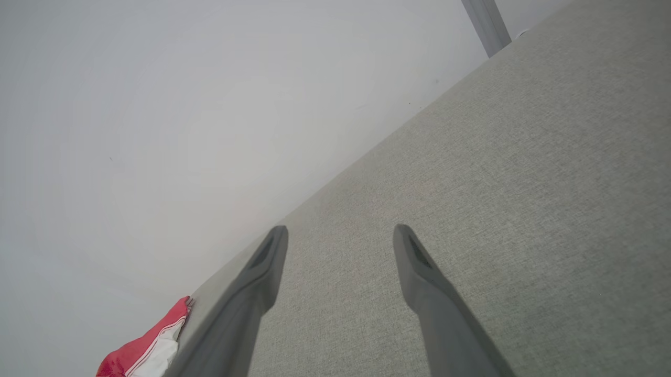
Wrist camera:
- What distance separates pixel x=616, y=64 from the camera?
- Roughly 8.0in.
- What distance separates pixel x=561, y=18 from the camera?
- Roughly 12.0in.
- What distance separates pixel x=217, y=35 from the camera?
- Roughly 18.6in.
